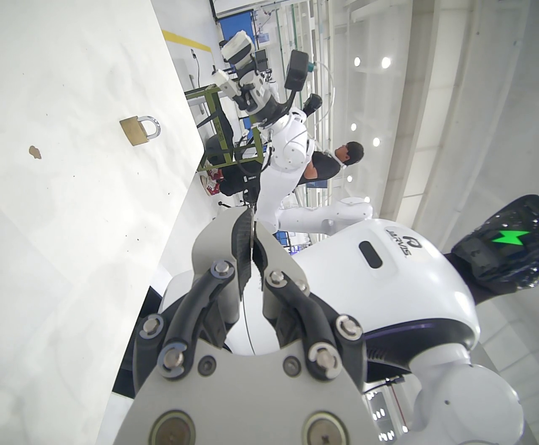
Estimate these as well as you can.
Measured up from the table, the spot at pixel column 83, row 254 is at 0.0 in.
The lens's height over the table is 9.3 in.
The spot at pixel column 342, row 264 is 13.6 in above the table.
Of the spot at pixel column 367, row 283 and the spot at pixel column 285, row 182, the spot at pixel column 367, row 283 is higher.
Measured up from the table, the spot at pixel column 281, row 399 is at 9.1 in.
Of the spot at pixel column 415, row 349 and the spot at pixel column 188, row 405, the spot at pixel column 415, row 349 is higher.
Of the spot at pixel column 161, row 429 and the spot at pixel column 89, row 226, the spot at pixel column 161, row 429 is higher.
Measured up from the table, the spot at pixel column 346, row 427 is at 9.7 in.
